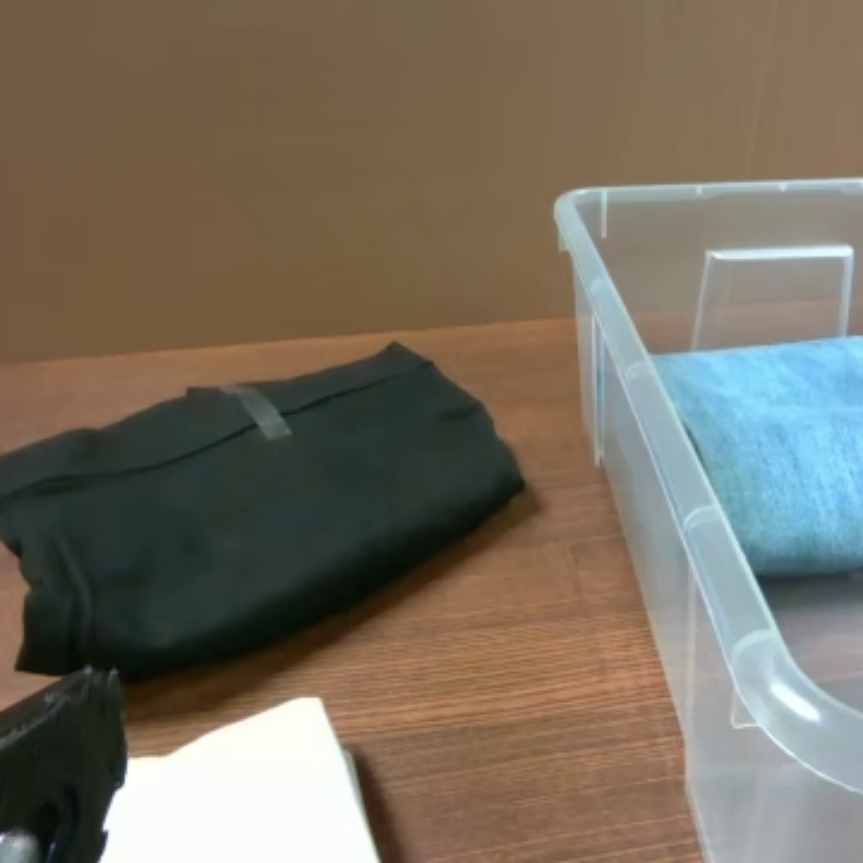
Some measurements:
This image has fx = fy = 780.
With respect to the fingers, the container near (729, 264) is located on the right.
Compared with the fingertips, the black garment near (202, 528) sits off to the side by 13 cm left.
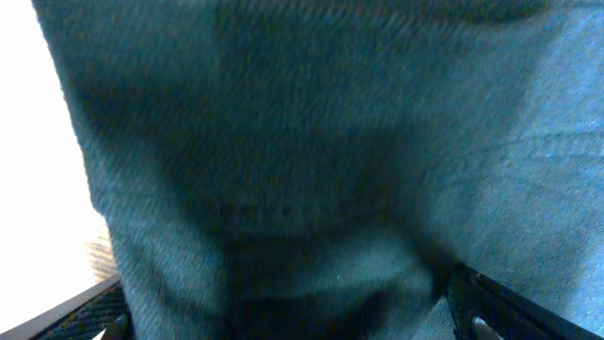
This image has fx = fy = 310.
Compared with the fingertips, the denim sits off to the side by 1 cm right.
